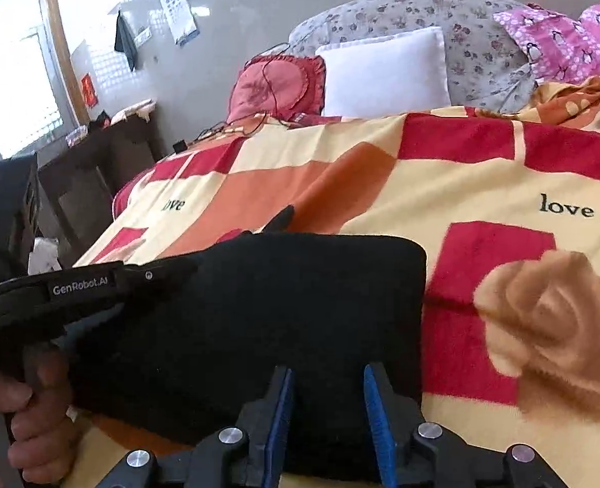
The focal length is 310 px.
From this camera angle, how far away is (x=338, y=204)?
0.877ft

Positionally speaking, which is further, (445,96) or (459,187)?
(445,96)

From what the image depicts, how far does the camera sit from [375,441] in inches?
3.13

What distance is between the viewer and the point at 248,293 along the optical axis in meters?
0.16

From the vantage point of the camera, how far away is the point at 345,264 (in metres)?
0.16

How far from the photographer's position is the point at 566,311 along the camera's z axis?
12.0 cm

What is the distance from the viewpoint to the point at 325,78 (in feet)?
2.74

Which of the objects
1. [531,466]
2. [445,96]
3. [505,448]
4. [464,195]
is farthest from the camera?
[445,96]

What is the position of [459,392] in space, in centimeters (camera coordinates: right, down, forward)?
(6.8, 6.2, 11.0)

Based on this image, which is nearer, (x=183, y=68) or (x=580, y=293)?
(x=580, y=293)

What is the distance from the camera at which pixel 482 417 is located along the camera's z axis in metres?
0.10

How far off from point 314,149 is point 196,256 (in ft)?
0.66

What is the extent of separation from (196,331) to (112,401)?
70 mm

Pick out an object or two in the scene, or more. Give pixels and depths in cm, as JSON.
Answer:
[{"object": "black pants", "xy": [269, 311], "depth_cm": 14.7}]

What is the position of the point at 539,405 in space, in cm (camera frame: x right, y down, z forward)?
(10.0, 6.4, 8.9)

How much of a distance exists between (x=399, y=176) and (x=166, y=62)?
185.1cm

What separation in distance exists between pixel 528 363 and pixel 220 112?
1748mm

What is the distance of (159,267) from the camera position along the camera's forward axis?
19.2cm
